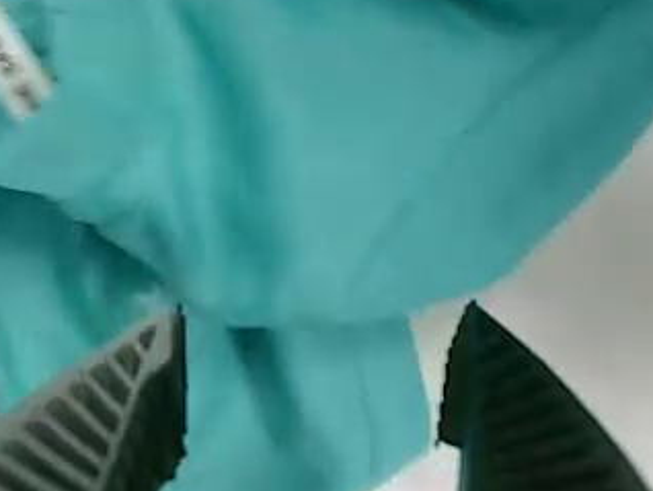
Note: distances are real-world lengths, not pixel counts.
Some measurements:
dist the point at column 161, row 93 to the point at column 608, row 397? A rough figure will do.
~14 centimeters.
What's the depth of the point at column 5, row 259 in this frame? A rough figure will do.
~23 centimeters.
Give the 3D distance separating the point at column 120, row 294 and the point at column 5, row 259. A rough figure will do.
~3 centimeters.
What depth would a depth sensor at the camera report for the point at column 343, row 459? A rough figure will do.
~25 centimeters.
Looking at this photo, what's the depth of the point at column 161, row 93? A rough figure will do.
~22 centimeters.
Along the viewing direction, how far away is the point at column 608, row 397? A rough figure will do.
~25 centimeters.
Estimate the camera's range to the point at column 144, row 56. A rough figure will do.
~21 centimeters.
